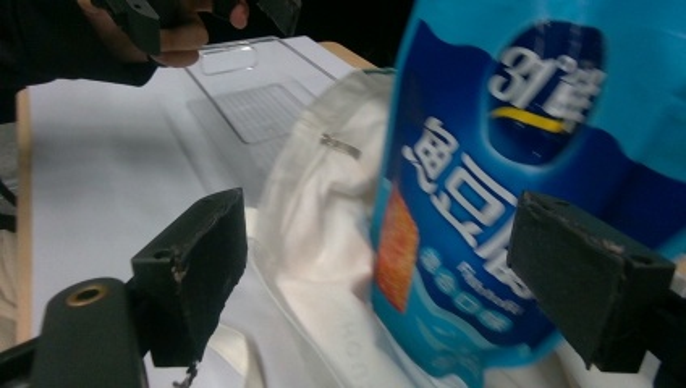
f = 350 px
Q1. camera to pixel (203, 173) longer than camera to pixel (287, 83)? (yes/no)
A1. No.

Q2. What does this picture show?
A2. A blue packet with white lettering stands between two black gripper jaws, next to a white cloth item with a zipper and a clear plastic item on a white surface.

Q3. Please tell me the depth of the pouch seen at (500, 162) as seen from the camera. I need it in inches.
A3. Maybe 6.6 inches.

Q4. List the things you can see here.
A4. Blue packet, white zippered cloth item, clear plastic item, black gripper jaws, part of a hand, white tabletop

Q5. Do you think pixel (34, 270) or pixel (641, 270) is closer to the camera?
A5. Should be pixel (641, 270).

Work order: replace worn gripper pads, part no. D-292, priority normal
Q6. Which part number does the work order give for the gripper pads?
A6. The work order gives part number D-292.

